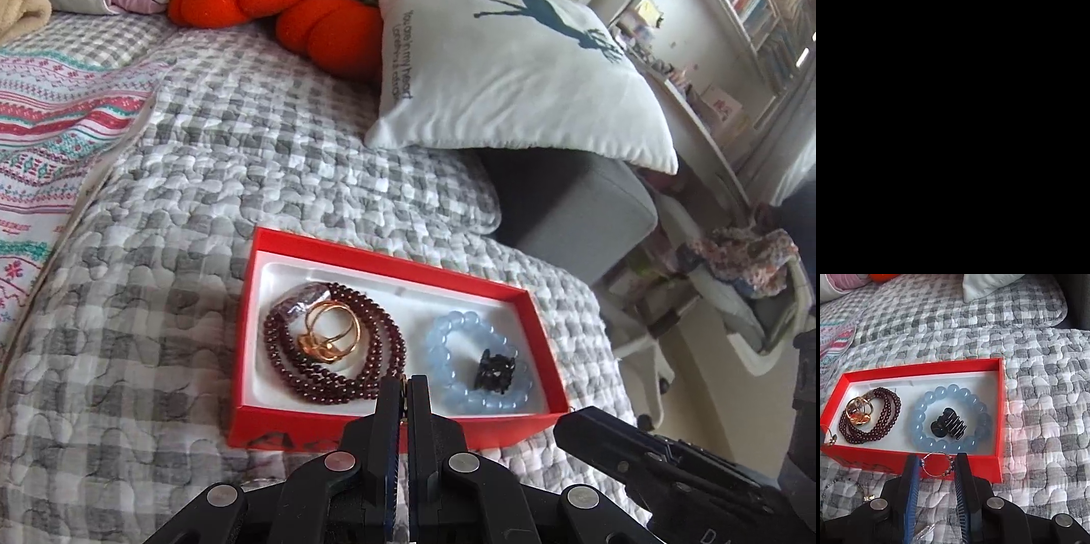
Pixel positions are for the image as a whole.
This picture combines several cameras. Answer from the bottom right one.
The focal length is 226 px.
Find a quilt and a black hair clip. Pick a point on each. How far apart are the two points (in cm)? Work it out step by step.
Quilt: pixel (1073, 448), depth ~ 17.6 cm
Black hair clip: pixel (948, 426), depth ~ 17.1 cm
Difference in the image plane ~ 11.7 cm
Depth difference = 17.6 - 17.1 = 0.5 cm
Distance = sqrt(difference in the image plane**2 + depth difference**2) = sqrt(11.7**2 + 0.5**2) = 11.7 cm
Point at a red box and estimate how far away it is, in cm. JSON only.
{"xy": [999, 406], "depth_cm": 16.0}
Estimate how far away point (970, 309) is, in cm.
38.4
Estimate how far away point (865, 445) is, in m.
0.203
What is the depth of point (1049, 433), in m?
0.194
